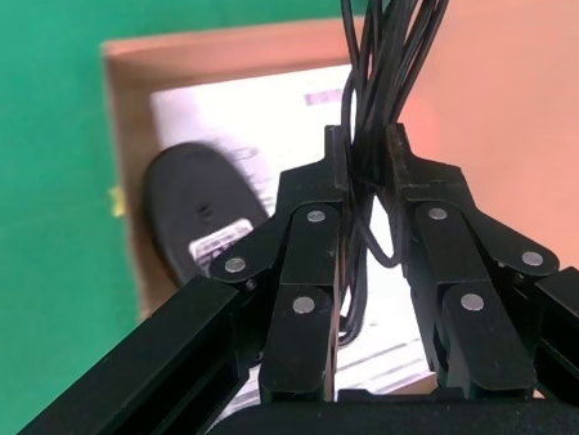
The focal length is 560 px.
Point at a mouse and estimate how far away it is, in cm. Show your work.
Position in the image: (193, 203)
Edge pixels: (151, 230), (246, 178)
Apparent span = √((246 − 151)² + (230 − 178)²) = 108 px
True span ≈ 5.9 cm
Distance from the camera = focal length × true span / apparent span = 560 × 5.9 / 108 = 30.6 cm
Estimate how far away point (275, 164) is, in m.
0.356
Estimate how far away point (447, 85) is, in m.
0.354
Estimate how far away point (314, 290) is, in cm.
9.1
